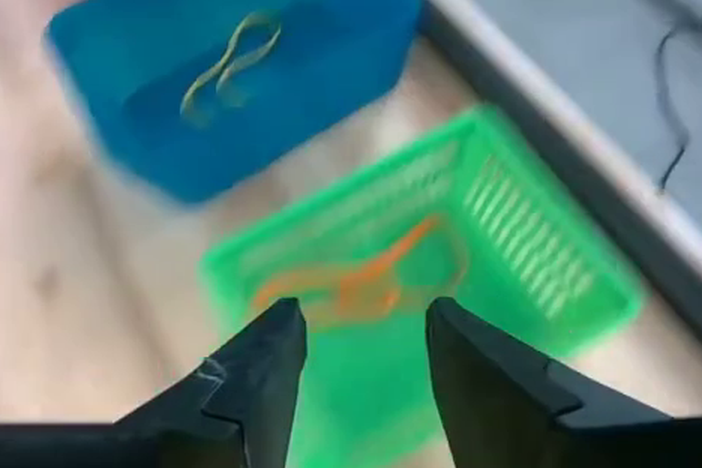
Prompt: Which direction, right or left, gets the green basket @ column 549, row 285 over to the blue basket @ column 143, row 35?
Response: Left

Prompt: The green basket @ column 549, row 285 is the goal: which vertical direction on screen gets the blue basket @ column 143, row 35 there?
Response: Down

